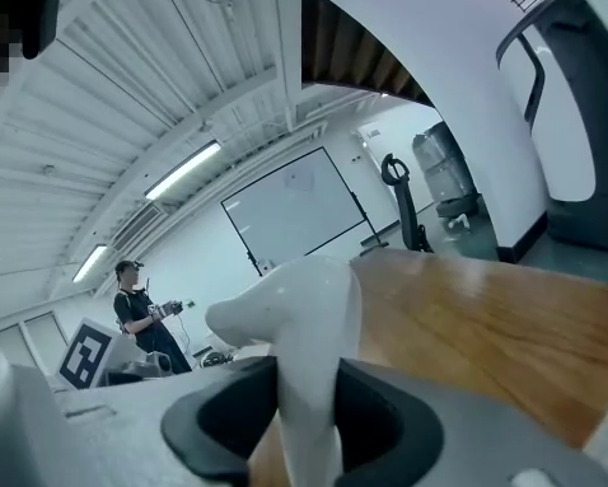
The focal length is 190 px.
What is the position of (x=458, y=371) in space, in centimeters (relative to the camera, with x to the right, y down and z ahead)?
(19.7, 15.7, 17.1)

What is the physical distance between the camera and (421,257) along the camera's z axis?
0.557 meters

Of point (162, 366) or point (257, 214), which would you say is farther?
point (257, 214)

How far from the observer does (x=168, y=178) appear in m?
2.094

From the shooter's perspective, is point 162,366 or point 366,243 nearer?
point 162,366

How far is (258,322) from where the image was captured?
8.9 centimetres

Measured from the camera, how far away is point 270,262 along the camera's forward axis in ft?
5.957

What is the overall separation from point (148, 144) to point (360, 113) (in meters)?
3.618

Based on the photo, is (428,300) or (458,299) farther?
(428,300)

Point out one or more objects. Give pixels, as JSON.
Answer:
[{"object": "person", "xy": [139, 307]}]

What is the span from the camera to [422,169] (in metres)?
2.105

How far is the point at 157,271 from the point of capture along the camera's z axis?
129.10 inches

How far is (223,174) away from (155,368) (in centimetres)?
347.6

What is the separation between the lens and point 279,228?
72.01 inches

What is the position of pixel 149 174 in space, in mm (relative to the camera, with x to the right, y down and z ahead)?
(-2154, -1008, 2222)

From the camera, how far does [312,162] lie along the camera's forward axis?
187.4 cm

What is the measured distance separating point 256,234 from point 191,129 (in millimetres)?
1451

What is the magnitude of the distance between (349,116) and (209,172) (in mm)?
2833
